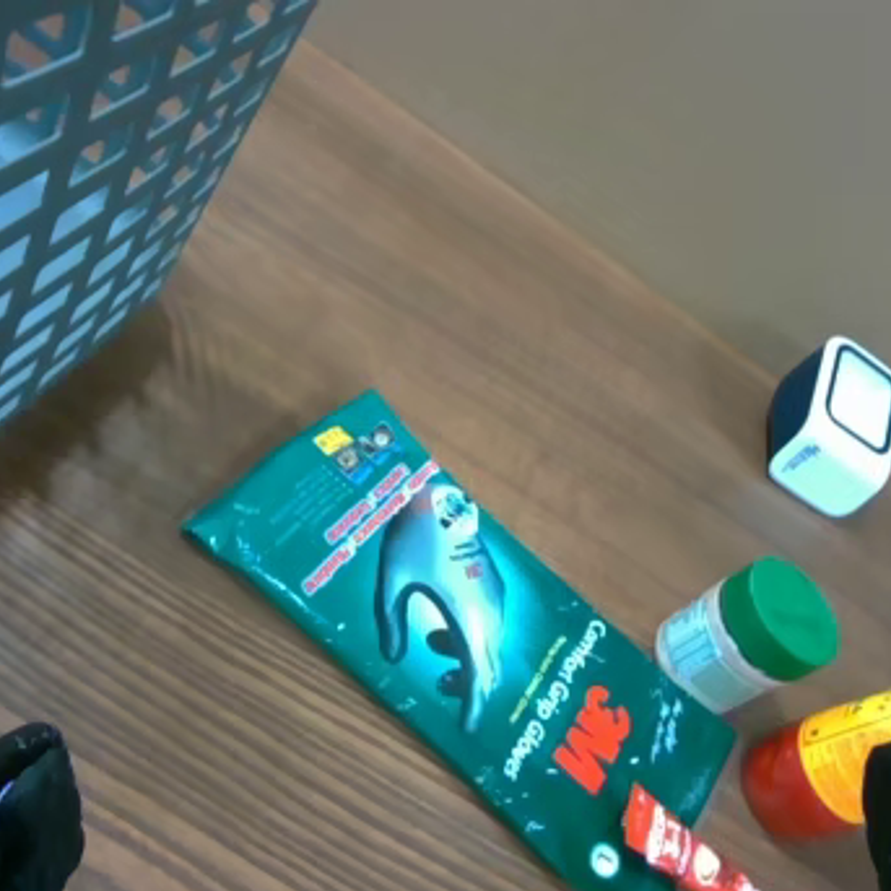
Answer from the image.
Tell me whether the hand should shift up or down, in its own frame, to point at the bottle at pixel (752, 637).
It's down in the gripper's frame.
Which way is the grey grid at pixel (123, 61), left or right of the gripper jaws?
I'm going with left.
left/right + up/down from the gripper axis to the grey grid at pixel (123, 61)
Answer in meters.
Go 0.099m to the left and 0.072m up.
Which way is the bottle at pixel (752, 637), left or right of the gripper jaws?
I'm going with right.
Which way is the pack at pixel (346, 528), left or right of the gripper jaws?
I'm going with left.
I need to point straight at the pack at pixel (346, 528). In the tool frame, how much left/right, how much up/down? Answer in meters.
It's 0.069m to the left and 0.135m down.
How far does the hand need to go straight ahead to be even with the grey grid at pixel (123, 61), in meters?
0.183m in the pointing direction.
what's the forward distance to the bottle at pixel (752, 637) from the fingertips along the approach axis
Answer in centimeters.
Looks like 28.9cm.
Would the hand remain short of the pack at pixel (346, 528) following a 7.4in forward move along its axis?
yes
